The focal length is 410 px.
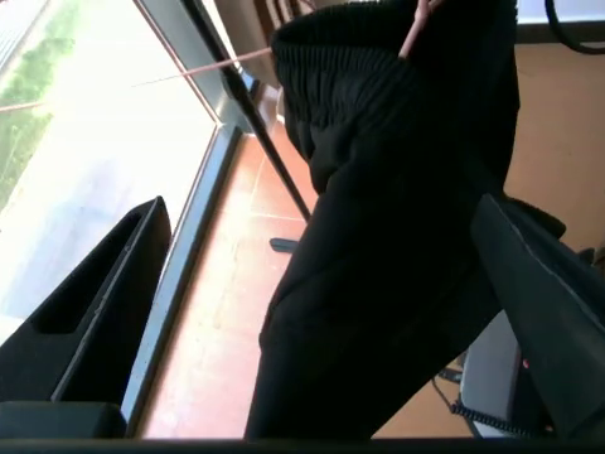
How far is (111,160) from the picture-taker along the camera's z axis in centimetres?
123.9

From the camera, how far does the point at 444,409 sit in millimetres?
1090

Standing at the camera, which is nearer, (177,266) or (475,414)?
(475,414)

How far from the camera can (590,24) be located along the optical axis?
4.611 feet

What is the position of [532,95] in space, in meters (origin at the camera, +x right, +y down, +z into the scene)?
(0.786, -0.453, 1.410)

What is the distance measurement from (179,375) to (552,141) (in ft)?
4.676

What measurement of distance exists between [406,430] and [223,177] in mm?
1067

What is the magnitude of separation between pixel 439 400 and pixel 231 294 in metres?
0.715

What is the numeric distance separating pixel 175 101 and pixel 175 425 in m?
1.083

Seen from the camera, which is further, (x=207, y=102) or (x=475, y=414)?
(x=207, y=102)

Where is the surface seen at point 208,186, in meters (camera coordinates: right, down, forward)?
(-0.358, -0.157, 1.543)

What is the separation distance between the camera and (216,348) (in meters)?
1.327

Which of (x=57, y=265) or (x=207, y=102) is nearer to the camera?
(x=57, y=265)

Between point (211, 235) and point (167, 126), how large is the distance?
414 millimetres

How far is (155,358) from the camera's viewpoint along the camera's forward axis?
1.341m

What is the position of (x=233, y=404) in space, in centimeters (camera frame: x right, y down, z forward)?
(-21.2, 54.0, 124.2)

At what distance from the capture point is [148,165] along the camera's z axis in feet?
4.486

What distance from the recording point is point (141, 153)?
52.71 inches

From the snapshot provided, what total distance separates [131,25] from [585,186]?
1.466 m

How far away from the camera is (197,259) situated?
4.861 ft

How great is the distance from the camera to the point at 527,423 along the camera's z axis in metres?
0.848
